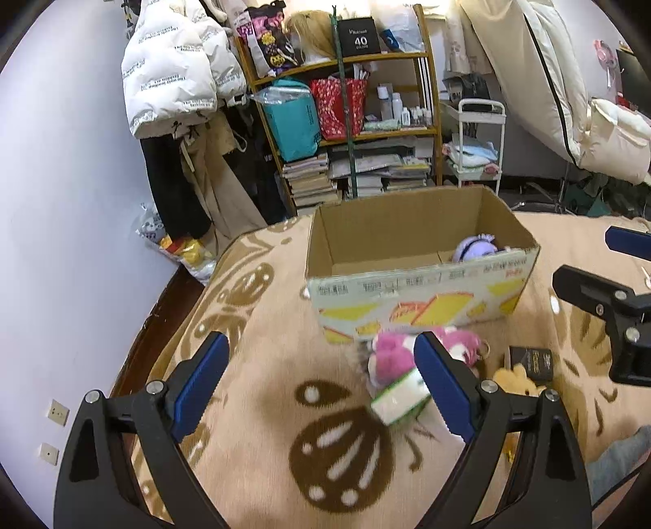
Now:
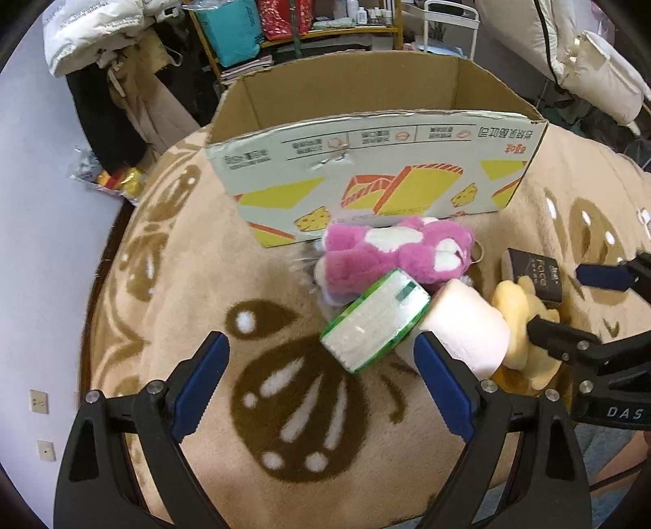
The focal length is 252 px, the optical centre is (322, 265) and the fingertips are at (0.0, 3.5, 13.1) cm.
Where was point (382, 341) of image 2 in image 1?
[408, 407]
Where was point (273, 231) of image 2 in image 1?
[340, 334]
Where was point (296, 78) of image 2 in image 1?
[358, 213]
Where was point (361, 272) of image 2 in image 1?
[398, 366]
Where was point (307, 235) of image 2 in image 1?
[363, 338]
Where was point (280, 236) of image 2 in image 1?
[344, 337]
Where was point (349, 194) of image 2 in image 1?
[395, 313]
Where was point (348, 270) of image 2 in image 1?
[390, 365]
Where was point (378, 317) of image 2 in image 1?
[406, 394]
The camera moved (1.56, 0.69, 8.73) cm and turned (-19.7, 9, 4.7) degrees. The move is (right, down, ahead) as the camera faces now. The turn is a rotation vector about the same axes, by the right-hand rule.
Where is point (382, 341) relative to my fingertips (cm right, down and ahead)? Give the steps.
Match in image 1: (408, 407)
Lens distortion: too large to triangulate
Depth: about 11.1 cm
Right of the camera: about 2.8 cm
Down from the camera: about 3.5 cm
Offset = (right, down, depth) - fingertips = (2.8, 3.5, 11.1) - (0.0, 3.5, 13.1) = (2.8, 0.0, -2.0) cm
If I closed now, would that point be between the fingertips? maybe
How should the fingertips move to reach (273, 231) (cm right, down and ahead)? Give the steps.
Match in image 1: (340, 334)
Lens distortion: small
Without the rotation = (340, 334) rotated by (19.7, -9, -4.7) degrees = (302, 246)
Shift in x = 302 - 273 = 29 px
Pixels from centre = 302 - 322 = -20 px
Depth = (focal length * move right - pixels from centre * move ahead) / shift = (252 * 1.56 - (-20) * 8.73) / 29 = (393.12 - (-174.6)) / 29 = 567.72 / 29 = 19.6 cm
Right of the camera = (x - centre x) * depth / focal length = (273 - 322) * 19.6 / 252 = -3.8 cm
Down from the camera = (y - centre y) * depth / focal length = (231 - 265) * 19.6 / 252 = -2.6 cm
Offset = (right, down, depth) - fingertips = (-3.8, -2.6, 19.6) - (0.0, 3.5, 13.1) = (-3.8, -6.1, 6.5) cm
If I closed now, would that point be between the fingertips? no
